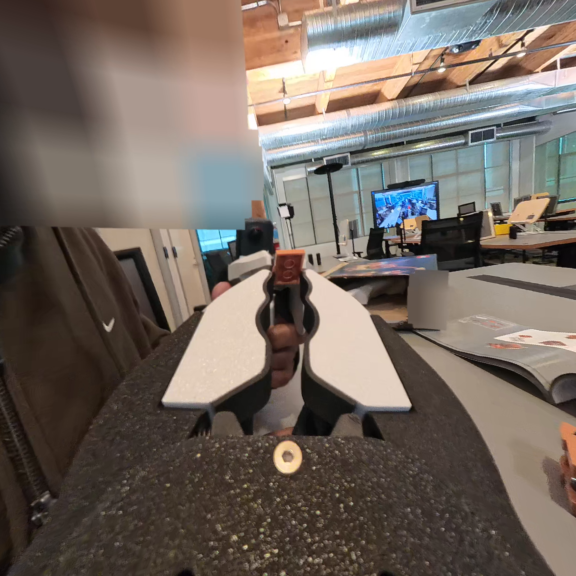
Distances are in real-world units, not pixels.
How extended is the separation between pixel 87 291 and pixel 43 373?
8.3 centimetres

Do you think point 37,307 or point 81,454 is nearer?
point 81,454

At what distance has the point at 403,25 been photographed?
2.014 metres

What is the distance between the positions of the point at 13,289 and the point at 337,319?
0.218m

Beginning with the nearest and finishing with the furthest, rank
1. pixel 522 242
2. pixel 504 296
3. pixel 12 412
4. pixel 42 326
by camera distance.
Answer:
pixel 12 412 < pixel 42 326 < pixel 504 296 < pixel 522 242

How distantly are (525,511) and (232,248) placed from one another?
2.774 m

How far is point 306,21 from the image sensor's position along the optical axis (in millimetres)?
2032

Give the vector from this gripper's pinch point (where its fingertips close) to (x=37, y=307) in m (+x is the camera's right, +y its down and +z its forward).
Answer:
(-0.182, 0.022, 0.032)

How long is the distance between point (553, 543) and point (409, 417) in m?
0.159

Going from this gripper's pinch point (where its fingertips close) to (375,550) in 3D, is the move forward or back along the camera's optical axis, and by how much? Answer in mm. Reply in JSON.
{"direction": "back", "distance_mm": 105}

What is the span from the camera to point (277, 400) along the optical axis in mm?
276

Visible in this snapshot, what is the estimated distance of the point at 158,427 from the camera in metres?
0.058

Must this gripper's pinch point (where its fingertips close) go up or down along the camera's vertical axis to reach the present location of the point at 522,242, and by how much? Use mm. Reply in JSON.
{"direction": "up", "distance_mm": 357}

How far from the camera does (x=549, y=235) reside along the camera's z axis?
1.996 meters

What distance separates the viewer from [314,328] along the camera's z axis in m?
0.090

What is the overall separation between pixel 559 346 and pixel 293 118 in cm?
540.7

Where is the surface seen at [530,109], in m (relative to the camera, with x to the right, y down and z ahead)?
(4.513, -3.328, 4.502)

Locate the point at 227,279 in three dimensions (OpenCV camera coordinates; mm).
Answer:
(-52, -8, 210)

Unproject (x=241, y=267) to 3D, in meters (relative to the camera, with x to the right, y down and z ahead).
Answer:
(-0.034, -0.015, 0.176)

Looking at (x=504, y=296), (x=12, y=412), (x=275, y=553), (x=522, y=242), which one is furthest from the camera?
(x=522, y=242)

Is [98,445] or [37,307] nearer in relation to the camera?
[98,445]

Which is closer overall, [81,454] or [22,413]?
[81,454]

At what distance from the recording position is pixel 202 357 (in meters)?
0.076

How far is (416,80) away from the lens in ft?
13.221

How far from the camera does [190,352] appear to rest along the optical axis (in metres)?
0.077

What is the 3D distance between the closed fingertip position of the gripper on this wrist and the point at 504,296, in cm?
53.2
